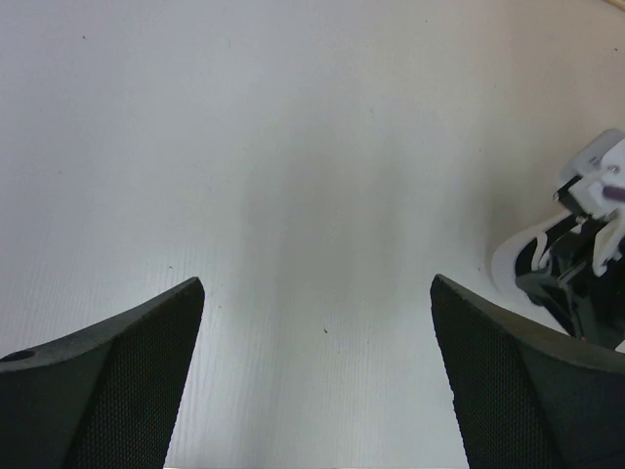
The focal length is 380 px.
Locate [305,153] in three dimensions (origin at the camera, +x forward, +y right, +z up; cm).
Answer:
(40.1, -1.4, 8.6)

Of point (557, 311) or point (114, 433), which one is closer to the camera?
point (114, 433)

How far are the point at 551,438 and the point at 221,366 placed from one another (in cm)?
32.7

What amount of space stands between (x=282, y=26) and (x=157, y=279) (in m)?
0.30

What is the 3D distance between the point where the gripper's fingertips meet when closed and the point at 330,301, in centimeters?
24.1

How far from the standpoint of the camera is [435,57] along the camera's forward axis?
0.45 metres

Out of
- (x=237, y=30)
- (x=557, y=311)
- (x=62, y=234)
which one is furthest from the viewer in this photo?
(x=237, y=30)

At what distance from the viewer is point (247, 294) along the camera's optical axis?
1.214 feet

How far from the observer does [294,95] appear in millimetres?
407

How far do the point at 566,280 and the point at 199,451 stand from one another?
33.3 cm

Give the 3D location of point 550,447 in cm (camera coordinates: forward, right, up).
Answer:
(7.2, 4.4, -4.0)

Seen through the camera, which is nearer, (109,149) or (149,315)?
(149,315)

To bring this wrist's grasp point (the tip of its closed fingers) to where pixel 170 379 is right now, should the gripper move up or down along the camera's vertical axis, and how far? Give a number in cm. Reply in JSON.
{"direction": "down", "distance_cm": 2.5}

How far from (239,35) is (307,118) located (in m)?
0.11

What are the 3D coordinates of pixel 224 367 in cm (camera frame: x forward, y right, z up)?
(35.7, -8.8, -12.4)

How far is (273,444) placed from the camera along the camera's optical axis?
0.36m

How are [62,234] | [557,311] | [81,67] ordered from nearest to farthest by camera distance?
1. [557,311]
2. [62,234]
3. [81,67]

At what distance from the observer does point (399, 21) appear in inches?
17.59

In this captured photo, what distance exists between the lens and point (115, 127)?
14.40 inches

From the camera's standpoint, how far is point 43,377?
6.4 centimetres

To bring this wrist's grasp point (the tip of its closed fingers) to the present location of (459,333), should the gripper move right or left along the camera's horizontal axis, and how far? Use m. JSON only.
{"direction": "right", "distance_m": 0.045}

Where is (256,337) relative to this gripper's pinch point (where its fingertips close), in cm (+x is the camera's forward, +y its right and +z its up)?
(21.7, -5.8, -7.9)

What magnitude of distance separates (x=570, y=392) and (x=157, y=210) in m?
0.36

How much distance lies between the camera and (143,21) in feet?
1.26

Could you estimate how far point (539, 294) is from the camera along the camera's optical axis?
33.3cm

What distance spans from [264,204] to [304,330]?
0.431ft

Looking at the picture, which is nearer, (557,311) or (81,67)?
(557,311)
